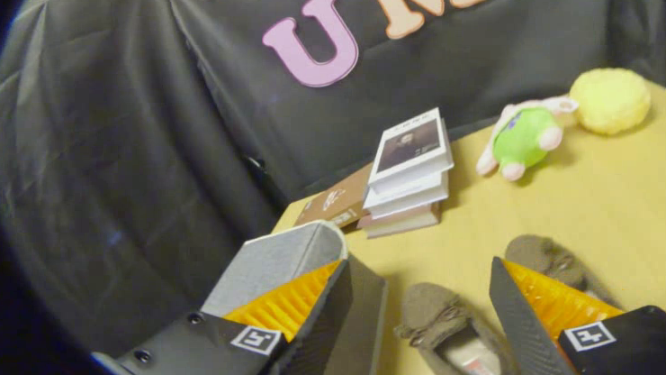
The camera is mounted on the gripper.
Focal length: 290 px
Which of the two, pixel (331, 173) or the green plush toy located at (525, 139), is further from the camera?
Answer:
Looks like pixel (331, 173).
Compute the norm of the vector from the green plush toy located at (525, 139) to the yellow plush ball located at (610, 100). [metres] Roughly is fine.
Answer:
I'd say 0.20m.
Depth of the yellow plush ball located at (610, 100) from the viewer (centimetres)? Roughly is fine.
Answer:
33cm.
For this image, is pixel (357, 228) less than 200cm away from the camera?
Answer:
yes
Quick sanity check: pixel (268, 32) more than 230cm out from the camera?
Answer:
no
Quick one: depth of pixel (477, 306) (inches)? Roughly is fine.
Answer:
Close to 13in.
